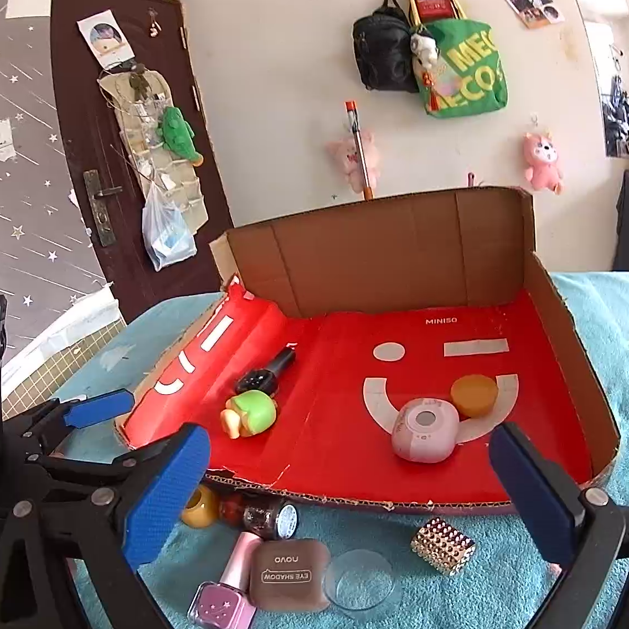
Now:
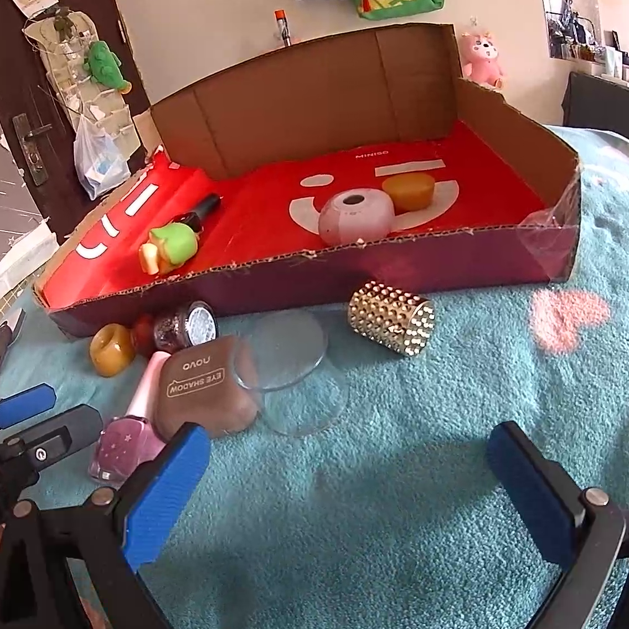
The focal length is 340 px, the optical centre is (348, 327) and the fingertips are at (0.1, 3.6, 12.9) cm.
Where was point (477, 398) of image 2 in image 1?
[492, 610]
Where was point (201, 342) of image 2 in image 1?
[287, 535]
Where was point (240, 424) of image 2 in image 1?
[319, 609]
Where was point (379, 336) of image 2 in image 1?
[431, 562]
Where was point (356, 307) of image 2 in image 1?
[418, 542]
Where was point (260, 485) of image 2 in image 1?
out of view
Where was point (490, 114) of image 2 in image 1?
[552, 313]
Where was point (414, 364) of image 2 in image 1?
[453, 580]
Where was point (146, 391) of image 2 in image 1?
[239, 566]
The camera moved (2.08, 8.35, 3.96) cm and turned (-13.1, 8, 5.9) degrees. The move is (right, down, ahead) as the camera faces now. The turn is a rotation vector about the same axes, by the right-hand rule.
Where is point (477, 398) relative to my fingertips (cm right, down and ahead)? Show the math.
Same point in image 1: (492, 610)
Lens distortion: too large to triangulate
Estimated depth ≈ 12.3 cm
Right of the camera ≈ 5.0 cm
Down from the camera ≈ 2.7 cm
Offset = (right, down, depth) - fingertips = (5.0, 2.7, 12.3) - (0.1, 3.6, 12.9) = (4.9, -0.9, -0.6) cm
Between the fingers? maybe
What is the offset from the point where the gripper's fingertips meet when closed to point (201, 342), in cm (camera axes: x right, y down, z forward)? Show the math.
Same point in image 1: (287, 535)
Lens distortion: too large to triangulate
Estimated depth ≈ 16.7 cm
Right of the camera ≈ -7.7 cm
Down from the camera ≈ 0.8 cm
Offset = (right, down, depth) - fingertips = (-7.7, 0.8, 16.7) - (0.1, 3.6, 12.9) = (-7.8, -2.8, 3.8) cm
Between the fingers? no
